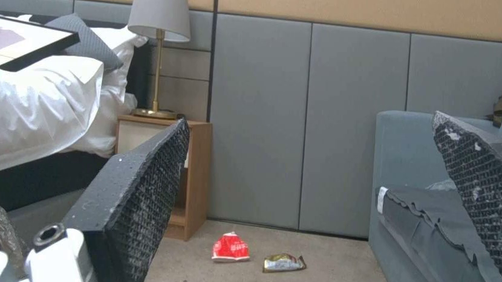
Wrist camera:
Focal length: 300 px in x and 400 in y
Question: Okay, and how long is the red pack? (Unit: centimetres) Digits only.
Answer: 15

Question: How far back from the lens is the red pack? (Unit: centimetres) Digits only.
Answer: 131

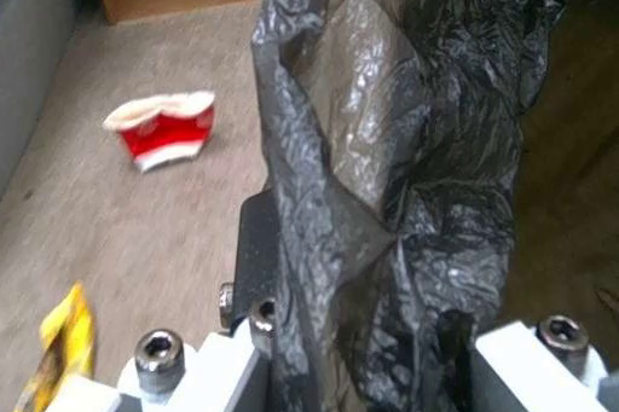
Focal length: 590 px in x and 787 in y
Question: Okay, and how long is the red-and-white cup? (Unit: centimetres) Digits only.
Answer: 14

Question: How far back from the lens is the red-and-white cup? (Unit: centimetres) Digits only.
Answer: 88

